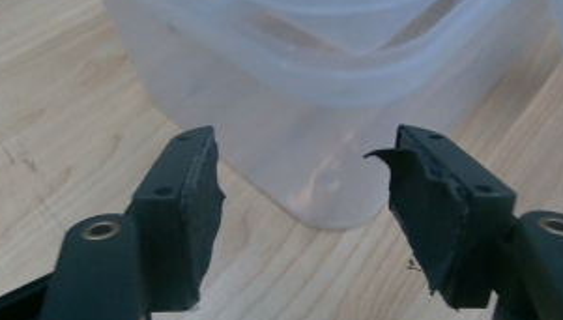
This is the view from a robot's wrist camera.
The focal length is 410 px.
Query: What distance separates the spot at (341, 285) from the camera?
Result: 7.1 in
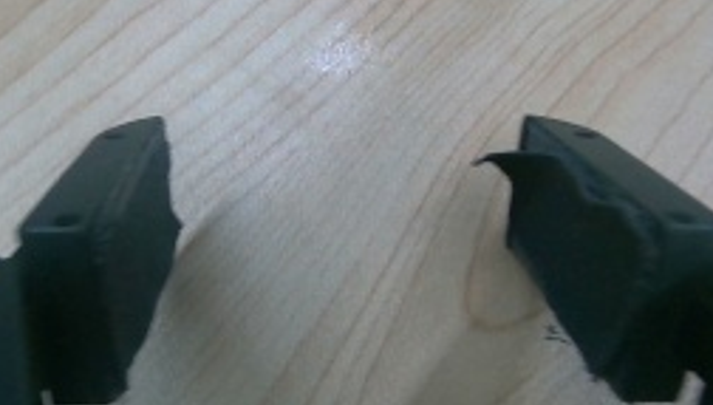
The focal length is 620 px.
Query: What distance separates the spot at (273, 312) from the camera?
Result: 4.2 in
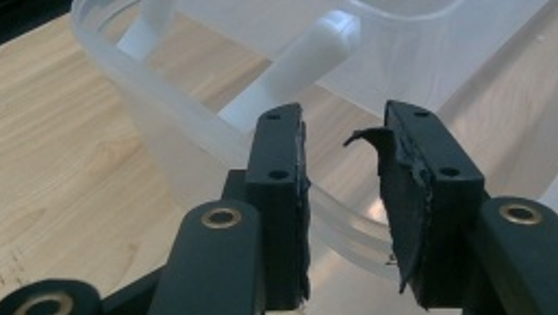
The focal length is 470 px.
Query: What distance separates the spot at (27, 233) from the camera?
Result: 9.8 in
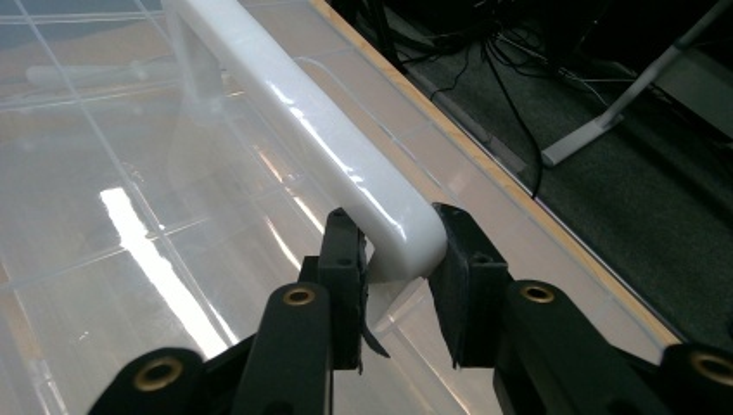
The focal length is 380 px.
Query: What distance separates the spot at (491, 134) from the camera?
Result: 52.2 in
